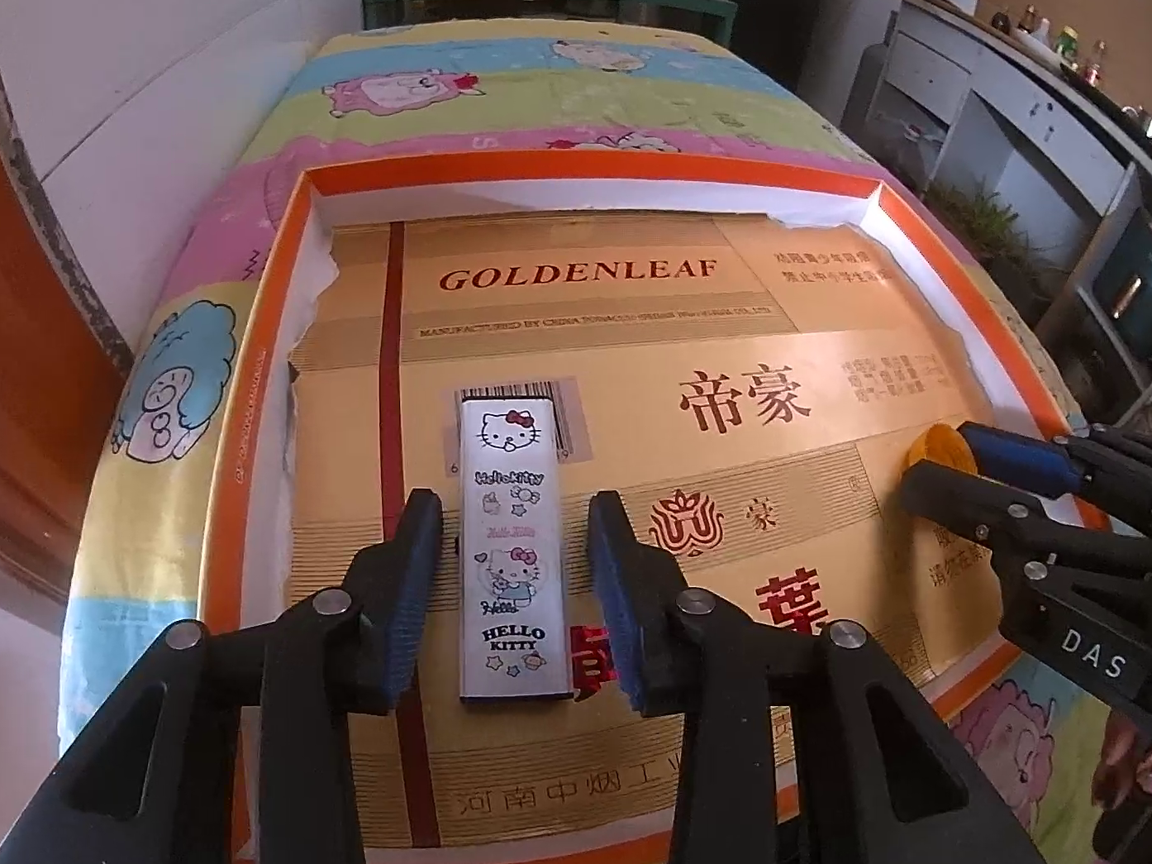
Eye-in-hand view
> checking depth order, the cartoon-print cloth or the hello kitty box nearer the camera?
The hello kitty box
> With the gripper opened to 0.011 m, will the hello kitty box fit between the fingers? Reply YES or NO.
NO
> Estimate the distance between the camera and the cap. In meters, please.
~0.13 m
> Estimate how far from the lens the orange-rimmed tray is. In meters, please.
~0.12 m
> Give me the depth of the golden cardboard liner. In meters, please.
~0.17 m
